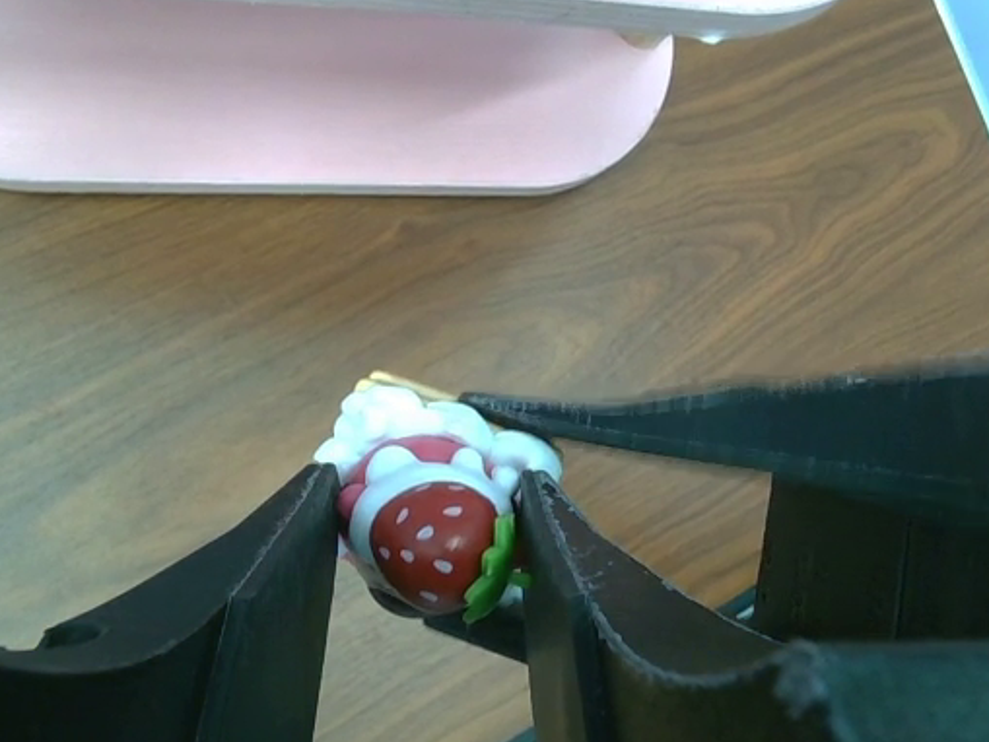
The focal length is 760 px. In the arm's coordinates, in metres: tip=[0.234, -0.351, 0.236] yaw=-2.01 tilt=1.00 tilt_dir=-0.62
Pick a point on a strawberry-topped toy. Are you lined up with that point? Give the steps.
Strawberry-topped toy: at (430, 472)
Where the gripper would land if lowered straight down: (429, 486)
Error right in the picture ≈ -0.004 m
Error up in the picture ≈ 0.004 m
Picture right, in the arm's axes = (cos(yaw), sin(yaw)) = (cos(-2.01), sin(-2.01)) = (-0.425, -0.905)
Picture up, in the arm's axes = (-sin(yaw), cos(yaw)) = (0.905, -0.425)
Move = error right × picture right + error up × picture up = -0.004 × (-0.425, -0.905) + 0.004 × (0.905, -0.425) = (0.005, 0.002) m
Goal = tip + move = (0.234, -0.351) + (0.005, 0.002) = (0.239, -0.349) m
Distance to move = √(0.005² + 0.002²) = 0.005 m
Lined up (within 0.02 m)? 0.005 < 0.02, so yes
